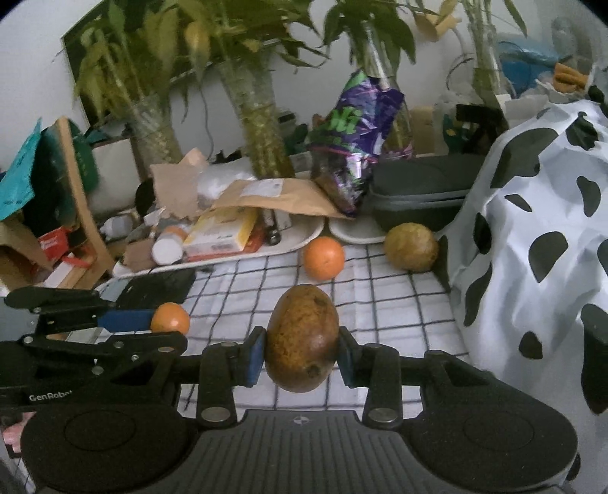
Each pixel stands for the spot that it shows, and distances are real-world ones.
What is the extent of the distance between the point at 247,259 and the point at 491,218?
32.6 cm

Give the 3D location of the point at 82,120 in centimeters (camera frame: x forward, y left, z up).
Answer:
(86.5, 97.0, 64.5)

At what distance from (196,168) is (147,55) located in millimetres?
290

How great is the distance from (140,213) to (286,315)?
0.955 m

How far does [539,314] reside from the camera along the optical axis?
17.2 cm

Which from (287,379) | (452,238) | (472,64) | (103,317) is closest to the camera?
(287,379)

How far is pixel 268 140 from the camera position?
0.469 m

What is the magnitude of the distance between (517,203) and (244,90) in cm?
42.7

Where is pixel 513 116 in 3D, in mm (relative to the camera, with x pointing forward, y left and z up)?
(285, -310, 217)

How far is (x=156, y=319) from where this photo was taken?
176 mm

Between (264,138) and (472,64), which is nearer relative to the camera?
(264,138)

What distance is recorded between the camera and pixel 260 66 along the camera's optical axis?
0.379m

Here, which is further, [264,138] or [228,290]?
[264,138]

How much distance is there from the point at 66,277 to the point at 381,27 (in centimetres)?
101.0

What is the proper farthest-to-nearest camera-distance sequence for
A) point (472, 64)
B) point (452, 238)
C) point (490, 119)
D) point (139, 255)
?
point (472, 64) > point (139, 255) > point (490, 119) > point (452, 238)

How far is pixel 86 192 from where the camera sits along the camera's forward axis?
30.49 inches

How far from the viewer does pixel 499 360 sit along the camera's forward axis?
7.33 inches

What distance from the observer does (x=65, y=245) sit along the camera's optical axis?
0.686 meters

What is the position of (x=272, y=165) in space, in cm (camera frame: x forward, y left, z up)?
(48.9, 4.9, 17.9)

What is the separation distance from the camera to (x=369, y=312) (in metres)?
0.289

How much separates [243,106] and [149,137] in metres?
0.222

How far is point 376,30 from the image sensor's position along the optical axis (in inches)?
13.53
